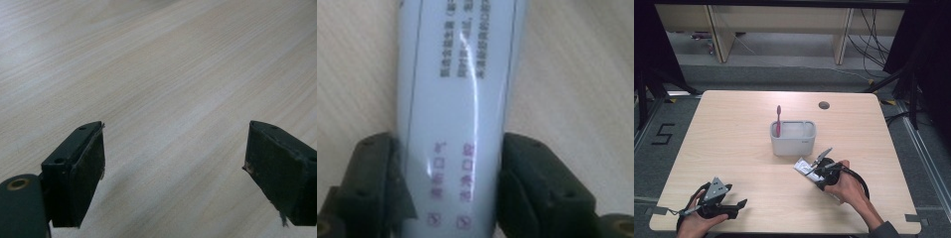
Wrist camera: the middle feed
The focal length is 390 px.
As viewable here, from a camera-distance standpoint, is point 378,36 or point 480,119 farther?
point 378,36

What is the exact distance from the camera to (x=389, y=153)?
0.288 feet

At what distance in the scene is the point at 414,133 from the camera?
87 mm

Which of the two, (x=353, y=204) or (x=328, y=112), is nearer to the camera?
(x=353, y=204)

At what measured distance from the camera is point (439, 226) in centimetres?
8.4

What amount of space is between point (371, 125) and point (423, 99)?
38mm

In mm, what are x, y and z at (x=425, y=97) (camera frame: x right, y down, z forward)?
(-11, -5, 87)

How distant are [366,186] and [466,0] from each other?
0.046 meters

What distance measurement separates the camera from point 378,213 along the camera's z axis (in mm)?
68

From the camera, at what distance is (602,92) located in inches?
5.38

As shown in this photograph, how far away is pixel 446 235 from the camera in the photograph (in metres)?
0.084

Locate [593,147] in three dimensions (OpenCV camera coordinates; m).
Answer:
(0.038, 0.010, 0.134)

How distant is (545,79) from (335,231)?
0.090m

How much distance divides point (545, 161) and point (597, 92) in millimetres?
60

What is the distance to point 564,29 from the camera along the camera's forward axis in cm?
13.6

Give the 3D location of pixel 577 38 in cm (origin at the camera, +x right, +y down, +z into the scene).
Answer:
(3.3, -2.6, 13.6)

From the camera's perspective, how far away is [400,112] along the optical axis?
0.292 feet

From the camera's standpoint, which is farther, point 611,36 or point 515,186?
point 611,36

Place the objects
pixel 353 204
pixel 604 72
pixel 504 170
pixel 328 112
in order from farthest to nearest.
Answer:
pixel 604 72, pixel 328 112, pixel 504 170, pixel 353 204

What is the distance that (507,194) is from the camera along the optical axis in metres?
0.088

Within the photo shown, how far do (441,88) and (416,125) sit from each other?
1.0 cm

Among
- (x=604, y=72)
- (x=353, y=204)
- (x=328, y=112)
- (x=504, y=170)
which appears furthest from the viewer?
(x=604, y=72)

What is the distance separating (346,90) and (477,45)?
0.051 meters
